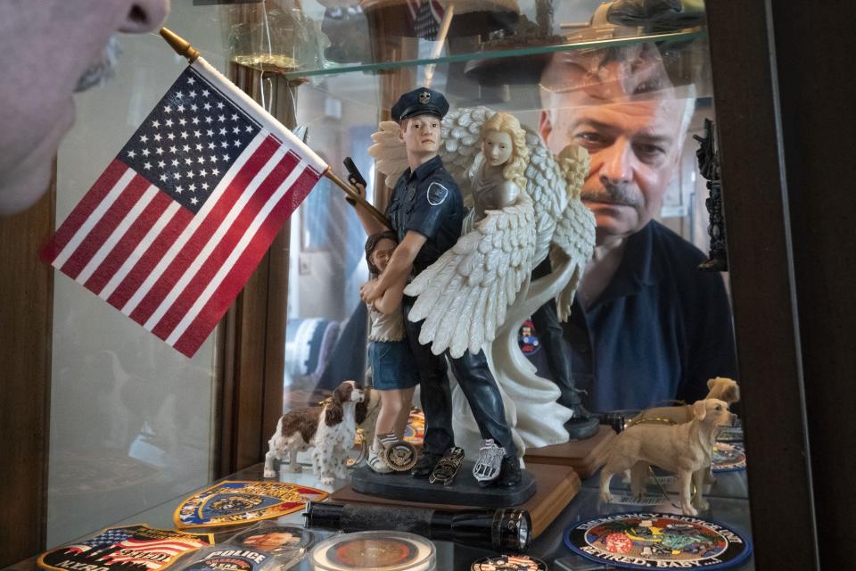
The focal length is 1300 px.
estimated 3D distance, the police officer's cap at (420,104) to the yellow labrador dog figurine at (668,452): 0.283 m
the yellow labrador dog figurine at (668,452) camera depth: 0.864 m
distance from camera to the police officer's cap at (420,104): 0.860 m
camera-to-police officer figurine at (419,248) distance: 0.852 m
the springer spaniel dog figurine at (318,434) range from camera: 0.940 m
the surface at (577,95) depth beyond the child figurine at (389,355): 0.207 m
